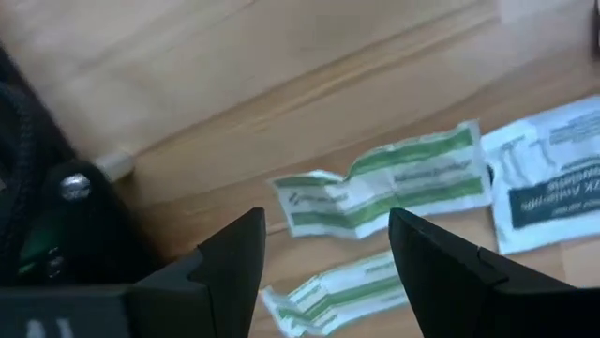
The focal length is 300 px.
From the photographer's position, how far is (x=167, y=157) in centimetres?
12.6

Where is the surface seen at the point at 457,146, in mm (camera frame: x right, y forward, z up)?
(58, 114, 9)

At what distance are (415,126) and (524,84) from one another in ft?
0.127

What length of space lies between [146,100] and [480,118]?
0.126 metres

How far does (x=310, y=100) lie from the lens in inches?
4.43

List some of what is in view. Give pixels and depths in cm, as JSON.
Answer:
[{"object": "crumpled green-and-white strip", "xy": [384, 189], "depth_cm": 12.3}]

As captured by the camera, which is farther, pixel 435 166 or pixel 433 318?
pixel 435 166

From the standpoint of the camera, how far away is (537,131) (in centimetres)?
11.0

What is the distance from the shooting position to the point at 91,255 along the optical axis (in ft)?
0.391

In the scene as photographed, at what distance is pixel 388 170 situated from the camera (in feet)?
0.393

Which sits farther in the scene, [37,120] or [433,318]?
[37,120]

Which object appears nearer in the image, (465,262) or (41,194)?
(465,262)

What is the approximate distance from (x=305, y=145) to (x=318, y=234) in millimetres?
41

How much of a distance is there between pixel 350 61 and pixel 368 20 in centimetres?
1.4

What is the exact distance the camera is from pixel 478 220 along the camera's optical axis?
126 millimetres

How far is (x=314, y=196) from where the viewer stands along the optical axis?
0.127 metres

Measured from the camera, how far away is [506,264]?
6.6 centimetres

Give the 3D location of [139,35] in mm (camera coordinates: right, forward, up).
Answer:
(-59, 108, 49)
